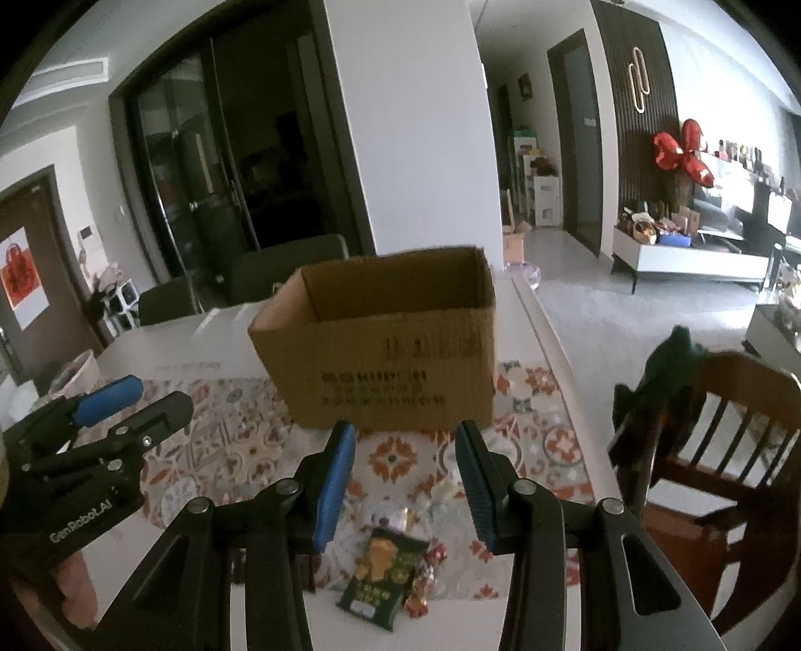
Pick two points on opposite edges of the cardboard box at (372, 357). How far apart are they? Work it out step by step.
True size ≈ 20.0 cm
Opposite edges: (370, 257), (374, 428)
Size in pixels = √((374 − 370)² + (428 − 257)²) = 171 px
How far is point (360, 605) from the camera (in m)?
0.177
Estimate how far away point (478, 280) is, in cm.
35.3
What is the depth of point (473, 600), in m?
0.177
